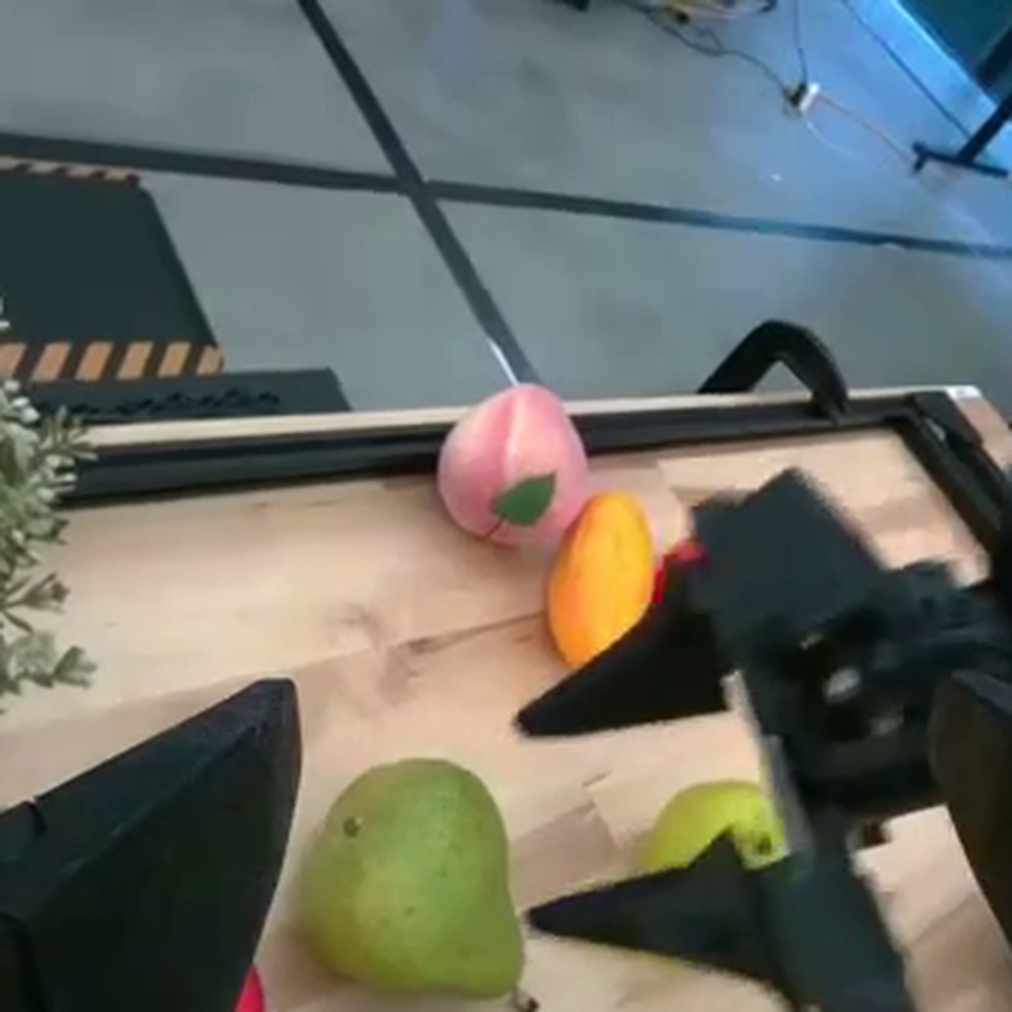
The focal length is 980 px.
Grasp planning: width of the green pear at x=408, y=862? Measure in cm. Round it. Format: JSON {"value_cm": 7}
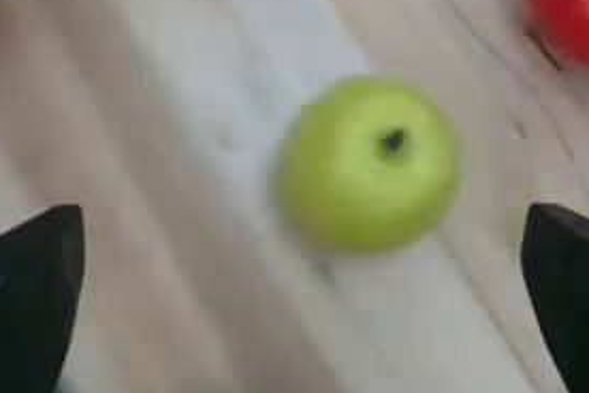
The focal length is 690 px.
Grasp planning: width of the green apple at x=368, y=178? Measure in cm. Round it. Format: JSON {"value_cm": 7}
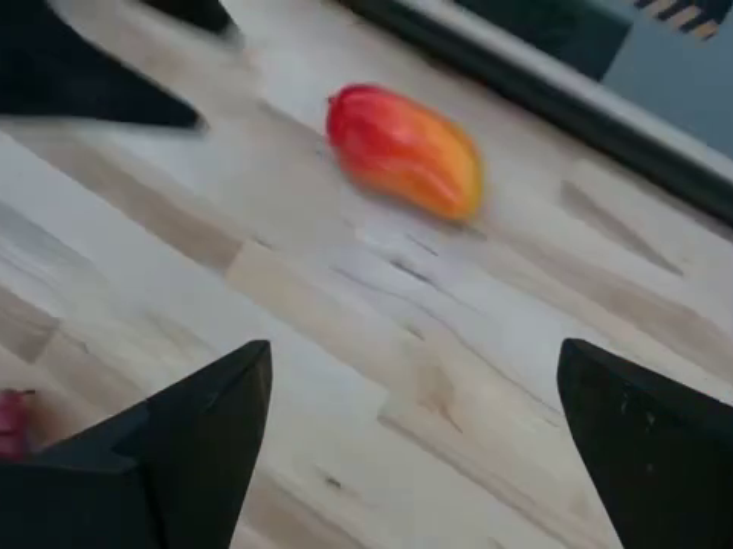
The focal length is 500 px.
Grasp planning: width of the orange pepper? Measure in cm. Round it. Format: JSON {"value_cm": 6}
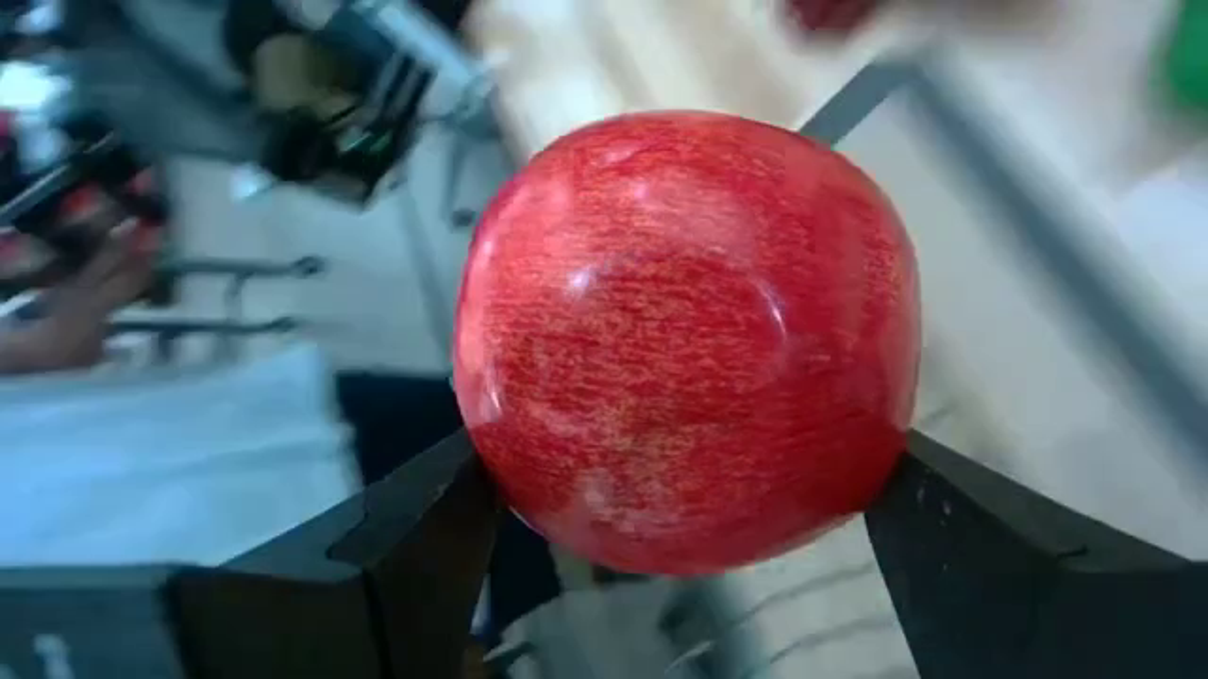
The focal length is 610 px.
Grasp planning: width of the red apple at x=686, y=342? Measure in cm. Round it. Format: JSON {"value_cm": 6}
